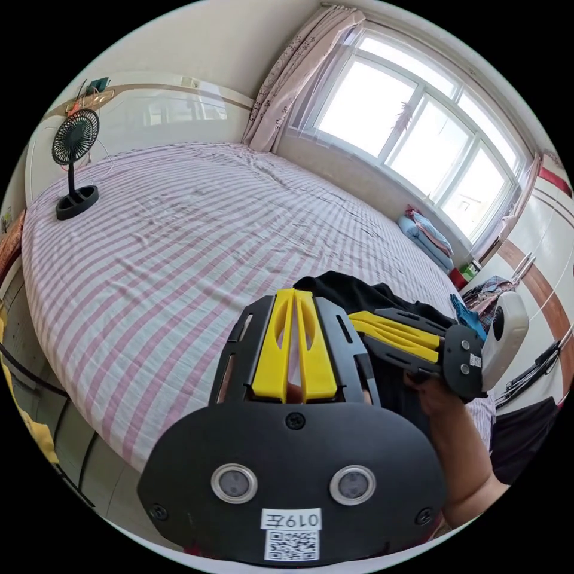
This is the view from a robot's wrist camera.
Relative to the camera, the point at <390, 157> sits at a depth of 61.1 in.
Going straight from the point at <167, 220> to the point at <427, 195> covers 106.9 in.
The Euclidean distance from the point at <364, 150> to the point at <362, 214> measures 51.8 in.
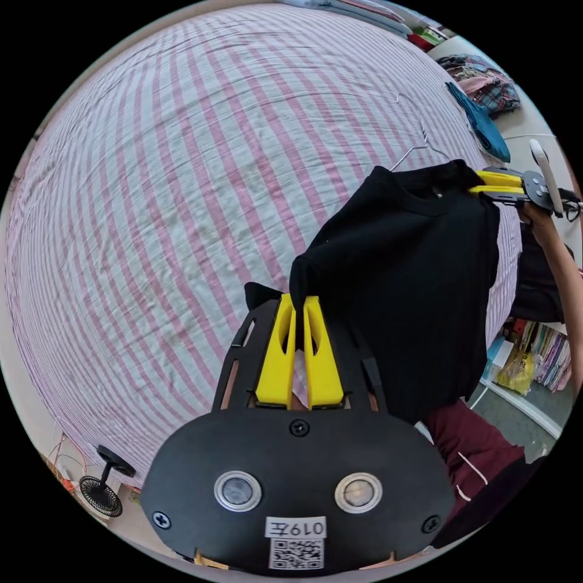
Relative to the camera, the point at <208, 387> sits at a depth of 9.3 in.
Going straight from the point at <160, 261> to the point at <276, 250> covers 6.4 in.
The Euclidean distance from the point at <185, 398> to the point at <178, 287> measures 7.8 in.
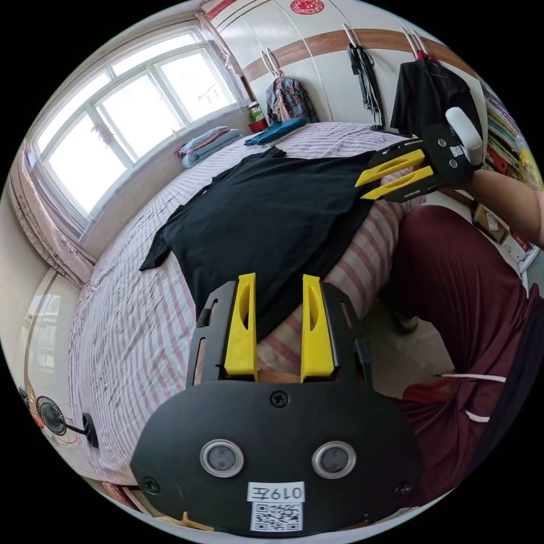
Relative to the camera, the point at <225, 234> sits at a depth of 15.4 in.
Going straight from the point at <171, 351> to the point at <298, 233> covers 14.2 in.
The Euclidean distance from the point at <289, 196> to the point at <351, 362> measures 15.3 in.
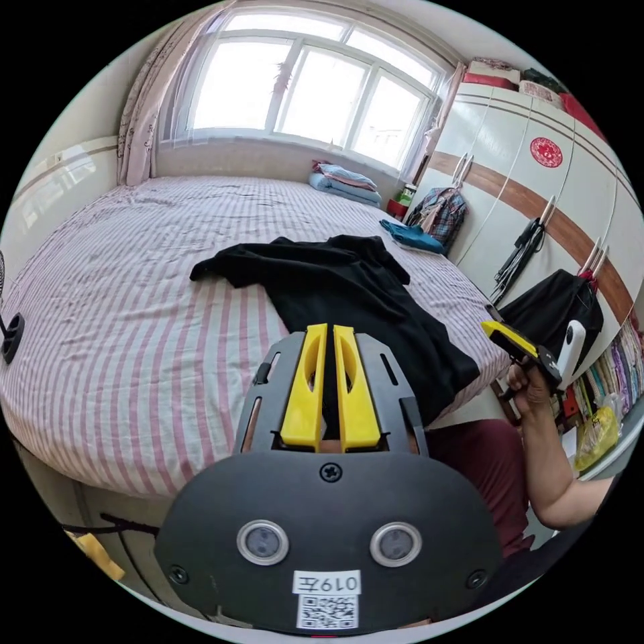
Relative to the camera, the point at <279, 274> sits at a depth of 18.2 in.
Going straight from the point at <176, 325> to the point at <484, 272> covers 87.8 in.
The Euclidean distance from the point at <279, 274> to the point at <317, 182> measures 66.2 in.
